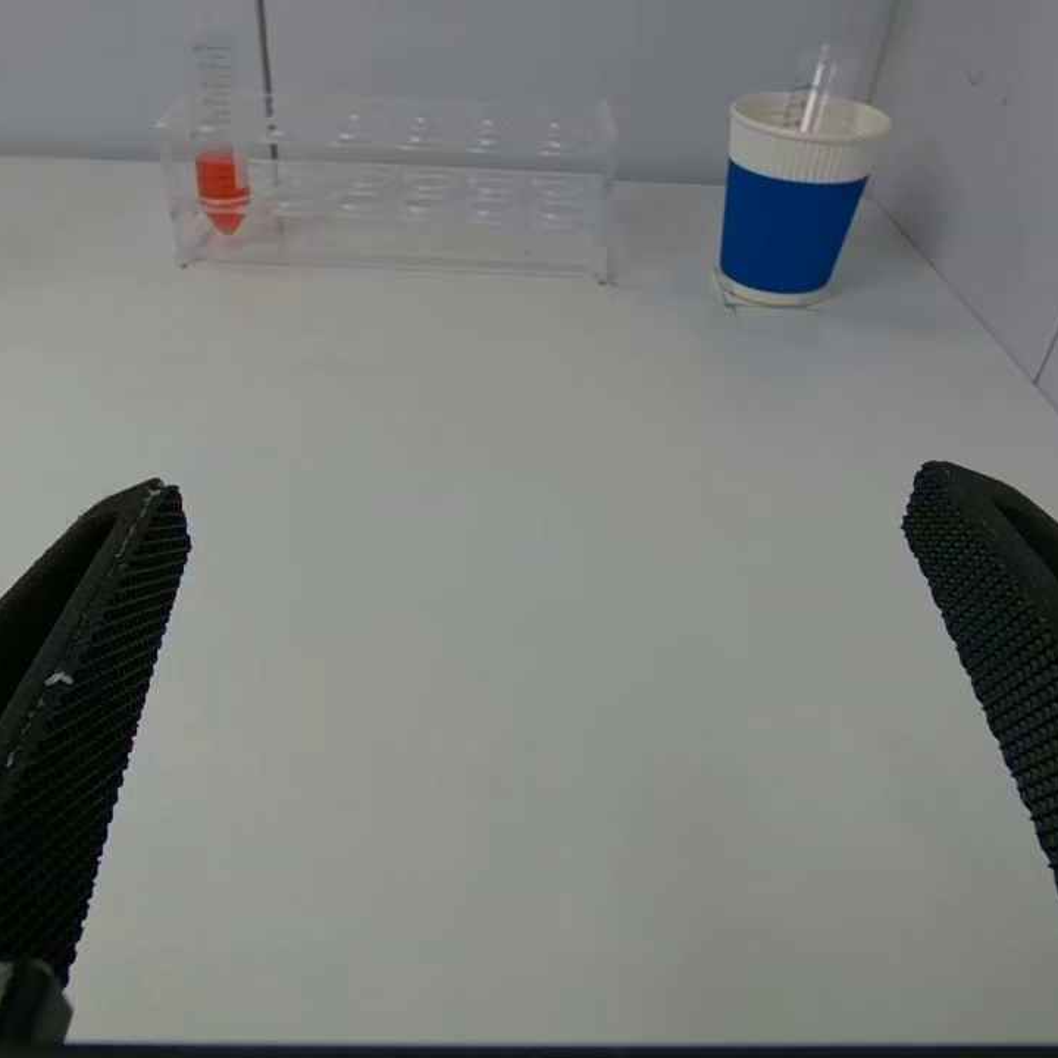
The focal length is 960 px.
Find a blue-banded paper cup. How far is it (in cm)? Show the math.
Location: (795, 171)
Edge pixels: (797, 305), (809, 133)
Size in the image = √((809 − 797)² + (305 − 133)²) = 172 px
Real size ≈ 8.8 cm
Depth = focal length × real size / size in the image = 960 × 8.8 / 172 = 49.1 cm
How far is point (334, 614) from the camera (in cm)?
31.1
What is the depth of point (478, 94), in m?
0.648
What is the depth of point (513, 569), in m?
0.331
